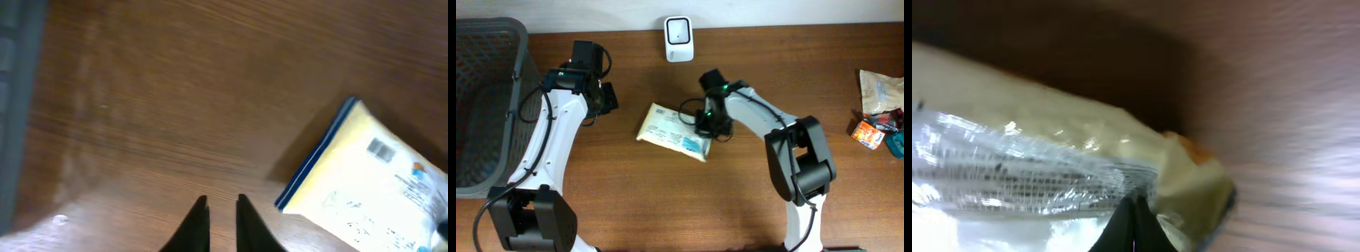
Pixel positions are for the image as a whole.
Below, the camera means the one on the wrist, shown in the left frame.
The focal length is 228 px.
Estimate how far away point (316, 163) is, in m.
0.252
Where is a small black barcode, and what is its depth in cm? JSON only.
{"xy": [380, 149], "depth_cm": 24.1}
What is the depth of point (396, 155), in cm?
24.0
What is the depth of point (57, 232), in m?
0.259
